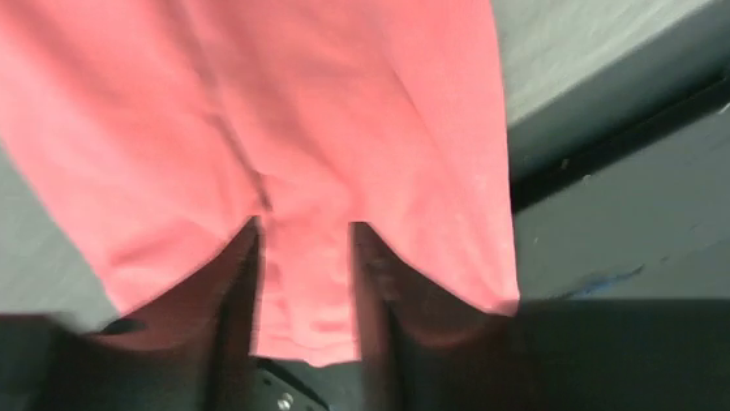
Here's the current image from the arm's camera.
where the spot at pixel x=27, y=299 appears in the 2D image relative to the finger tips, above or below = below
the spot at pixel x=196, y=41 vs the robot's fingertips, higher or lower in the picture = higher
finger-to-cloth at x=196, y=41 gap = 92 millimeters
